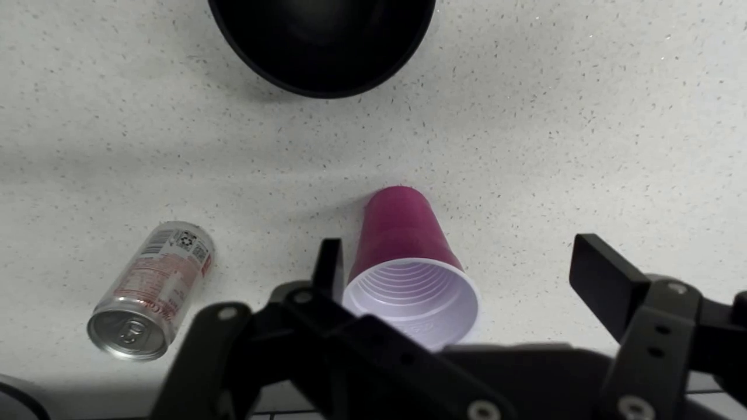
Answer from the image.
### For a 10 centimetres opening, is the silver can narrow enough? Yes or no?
yes

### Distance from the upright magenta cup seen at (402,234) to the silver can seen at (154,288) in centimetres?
around 18.1 centimetres

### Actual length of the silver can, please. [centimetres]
around 11.3 centimetres

